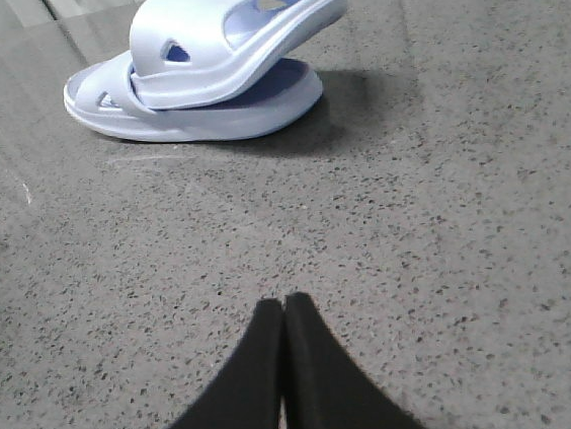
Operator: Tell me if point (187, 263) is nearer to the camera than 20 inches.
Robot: yes
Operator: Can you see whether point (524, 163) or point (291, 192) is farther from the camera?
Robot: point (291, 192)
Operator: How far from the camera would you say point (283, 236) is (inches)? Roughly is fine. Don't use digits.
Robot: ten inches
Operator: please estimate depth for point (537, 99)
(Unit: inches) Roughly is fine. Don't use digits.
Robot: ten inches
